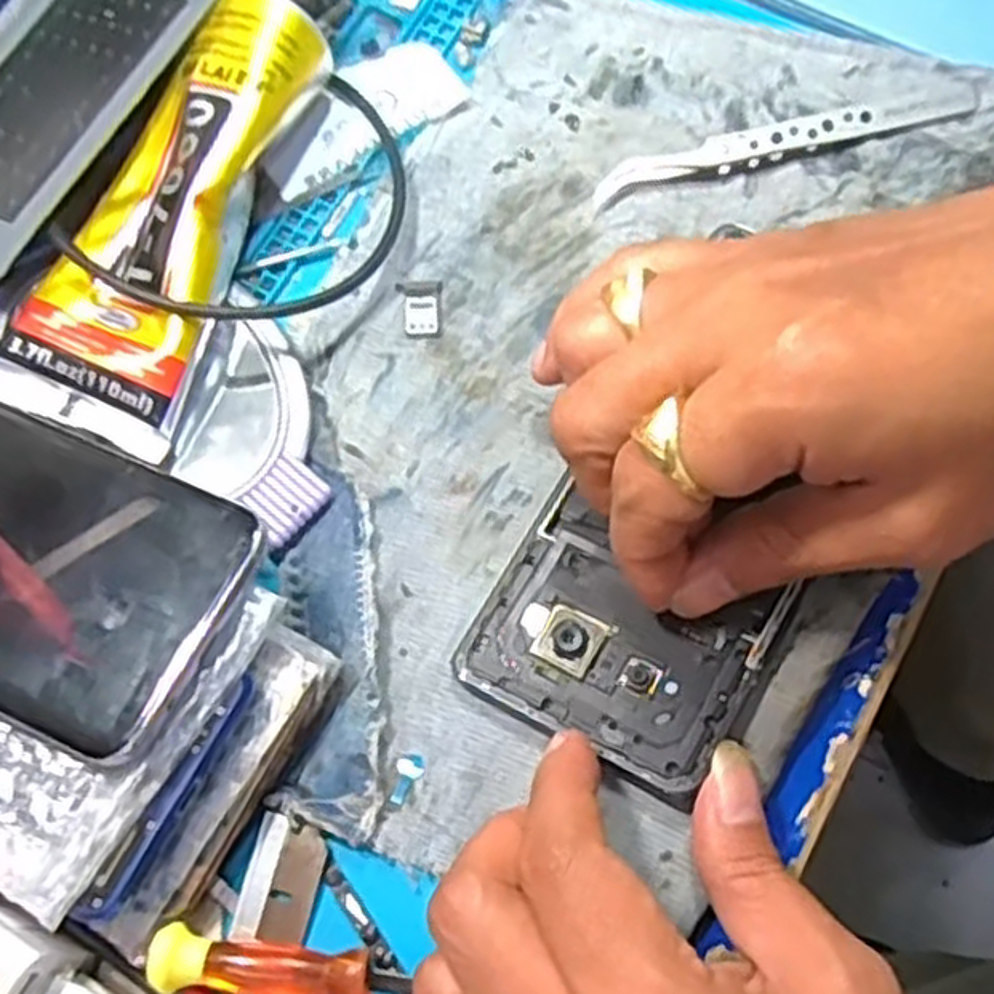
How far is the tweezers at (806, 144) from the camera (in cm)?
31.5
